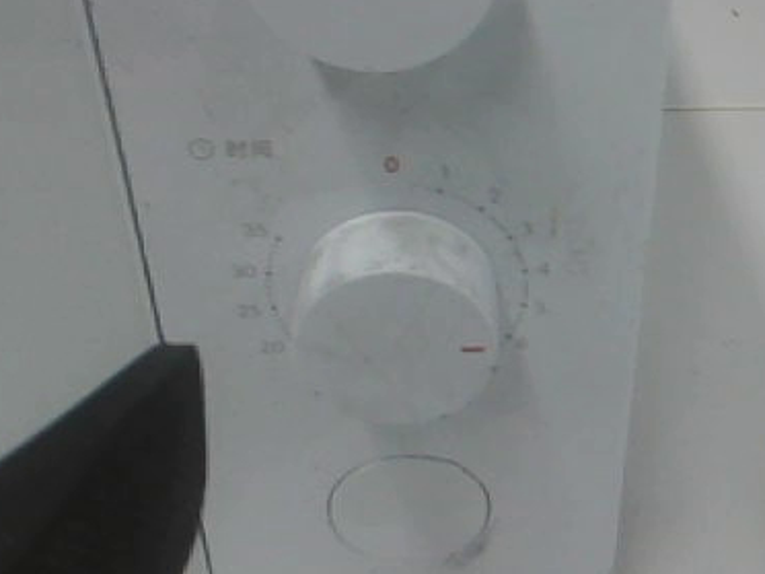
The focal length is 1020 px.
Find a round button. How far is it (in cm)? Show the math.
Position in the image: (404, 511)
Edge pixels: (328, 510), (492, 510)
Apparent span = 492 − 328 = 164 px
Actual span ≈ 3.6 cm
Depth = focal length × actual span ÷ apparent span = 1020 × 3.6 ÷ 164 = 22.4 cm
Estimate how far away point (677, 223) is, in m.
0.40
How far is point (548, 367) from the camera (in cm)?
20.7
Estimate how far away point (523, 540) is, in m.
0.23
